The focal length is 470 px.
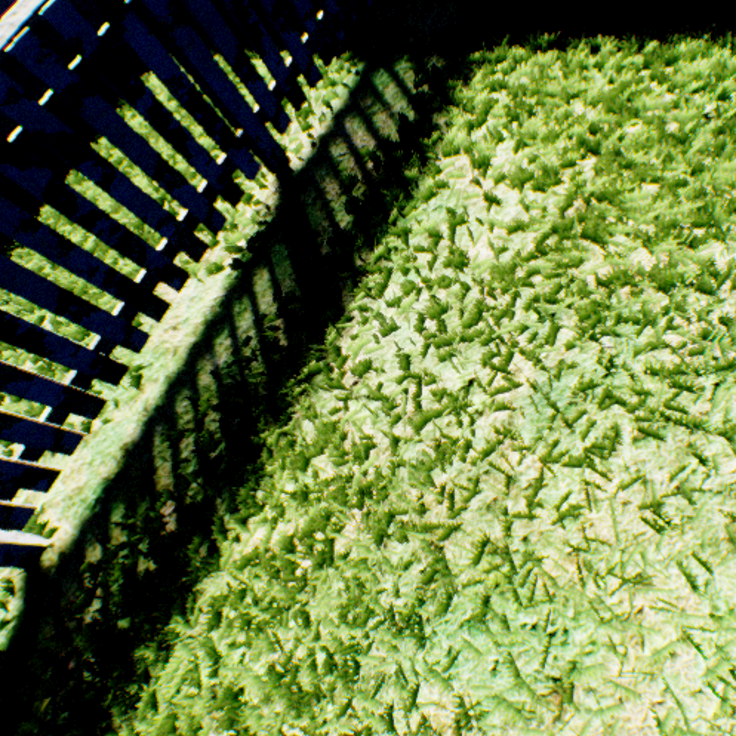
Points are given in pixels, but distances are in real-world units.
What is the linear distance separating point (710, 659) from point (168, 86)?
10.5 ft

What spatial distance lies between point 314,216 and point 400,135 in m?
0.71

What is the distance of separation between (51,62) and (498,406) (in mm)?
2352

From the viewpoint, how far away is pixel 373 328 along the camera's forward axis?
7.63ft

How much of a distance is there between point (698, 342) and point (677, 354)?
0.09m

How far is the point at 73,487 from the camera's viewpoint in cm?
281

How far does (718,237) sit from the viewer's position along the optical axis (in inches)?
68.6

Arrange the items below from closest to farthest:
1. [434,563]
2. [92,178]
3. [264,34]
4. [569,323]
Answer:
[434,563] < [569,323] < [92,178] < [264,34]

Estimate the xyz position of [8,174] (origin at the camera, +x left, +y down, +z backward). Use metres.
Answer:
(1.50, -0.82, -1.99)

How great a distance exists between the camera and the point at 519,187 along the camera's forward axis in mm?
2198

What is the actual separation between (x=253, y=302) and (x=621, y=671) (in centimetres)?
232

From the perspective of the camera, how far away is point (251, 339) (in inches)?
104

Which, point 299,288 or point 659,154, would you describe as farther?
point 299,288

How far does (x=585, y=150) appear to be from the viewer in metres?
2.13

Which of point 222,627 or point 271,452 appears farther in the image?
point 271,452

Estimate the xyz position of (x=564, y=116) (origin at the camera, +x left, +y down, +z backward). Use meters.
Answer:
(-1.00, -1.27, -2.25)

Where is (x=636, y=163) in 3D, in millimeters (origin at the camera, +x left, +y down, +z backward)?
(-1208, -923, -2011)

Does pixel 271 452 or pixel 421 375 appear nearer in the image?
pixel 421 375

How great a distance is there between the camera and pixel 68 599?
2522mm

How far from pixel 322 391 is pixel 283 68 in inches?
81.0

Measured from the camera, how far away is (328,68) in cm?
337

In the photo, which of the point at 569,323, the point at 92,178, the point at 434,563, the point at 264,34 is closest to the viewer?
the point at 434,563

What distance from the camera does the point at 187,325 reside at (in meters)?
2.93
